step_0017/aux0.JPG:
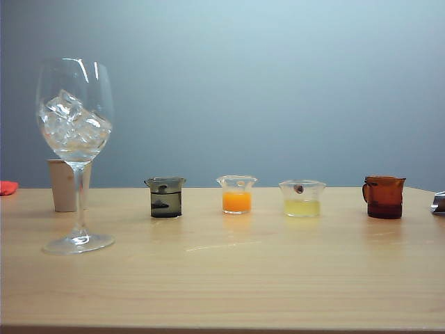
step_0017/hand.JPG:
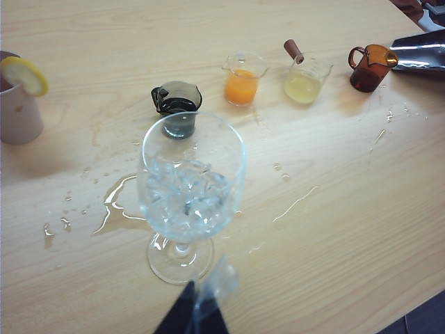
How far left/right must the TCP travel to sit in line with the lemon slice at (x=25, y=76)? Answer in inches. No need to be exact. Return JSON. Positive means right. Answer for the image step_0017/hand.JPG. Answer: {"right_in": -8}
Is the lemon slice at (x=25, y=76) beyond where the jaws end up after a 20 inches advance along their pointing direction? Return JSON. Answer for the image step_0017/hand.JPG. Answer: {"answer": false}
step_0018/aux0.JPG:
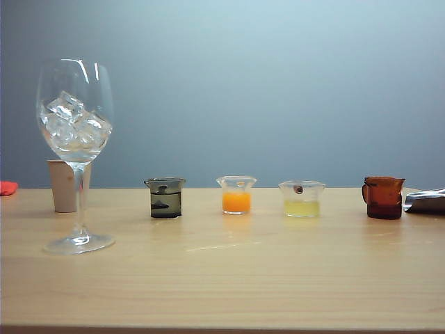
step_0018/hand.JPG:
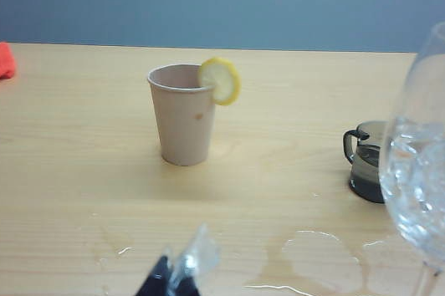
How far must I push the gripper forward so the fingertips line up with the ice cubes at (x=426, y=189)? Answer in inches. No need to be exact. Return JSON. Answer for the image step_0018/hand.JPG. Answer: {"answer_in": 2}
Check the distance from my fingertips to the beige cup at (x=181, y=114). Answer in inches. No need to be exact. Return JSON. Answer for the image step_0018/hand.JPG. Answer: {"answer_in": 11}
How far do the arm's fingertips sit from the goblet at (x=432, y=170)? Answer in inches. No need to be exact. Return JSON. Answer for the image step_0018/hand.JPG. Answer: {"answer_in": 5}
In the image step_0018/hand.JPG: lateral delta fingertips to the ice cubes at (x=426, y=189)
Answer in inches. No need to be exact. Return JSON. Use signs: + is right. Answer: {"right_in": 4}
